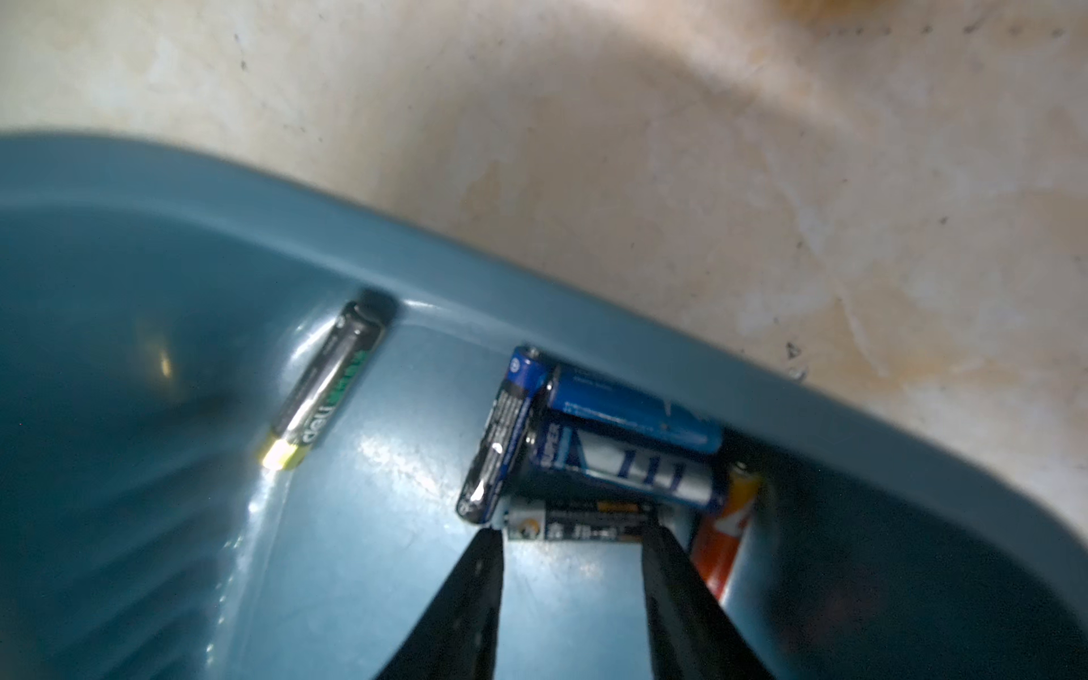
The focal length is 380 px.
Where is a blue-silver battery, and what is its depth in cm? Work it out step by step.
Location: (591, 398)
Endpoints: (550, 383), (722, 436)
Size in the image = √((722 - 550)² + (436 - 383)²) = 180 px
Physical size ≈ 4.2 cm
Depth = focal length × physical size / size in the image = 380 × 4.2 / 180 = 8.9 cm
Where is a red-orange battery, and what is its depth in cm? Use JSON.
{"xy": [719, 534], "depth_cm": 9.6}
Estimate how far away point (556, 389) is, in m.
0.089
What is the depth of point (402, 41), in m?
0.087
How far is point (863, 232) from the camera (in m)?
0.095
